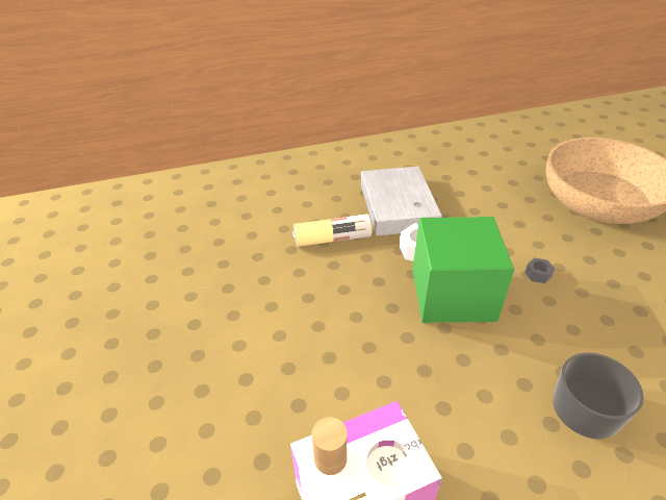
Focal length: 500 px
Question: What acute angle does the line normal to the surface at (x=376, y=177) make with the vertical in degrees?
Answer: 0°

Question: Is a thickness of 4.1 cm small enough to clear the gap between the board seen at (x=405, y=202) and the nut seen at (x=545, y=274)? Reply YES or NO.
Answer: YES

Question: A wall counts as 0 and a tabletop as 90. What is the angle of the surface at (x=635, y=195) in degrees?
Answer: 90°

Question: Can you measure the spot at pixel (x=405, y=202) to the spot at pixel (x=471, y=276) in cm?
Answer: 14.1 cm

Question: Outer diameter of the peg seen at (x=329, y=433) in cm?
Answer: 1.7 cm

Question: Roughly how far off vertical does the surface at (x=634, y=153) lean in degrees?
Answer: 7°

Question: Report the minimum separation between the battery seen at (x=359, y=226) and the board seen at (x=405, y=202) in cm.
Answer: 0.6 cm

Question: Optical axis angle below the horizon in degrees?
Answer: 42°

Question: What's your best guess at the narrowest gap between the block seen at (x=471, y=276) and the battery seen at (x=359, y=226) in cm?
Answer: 5.2 cm

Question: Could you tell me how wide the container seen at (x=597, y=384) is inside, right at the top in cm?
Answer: 4.4 cm

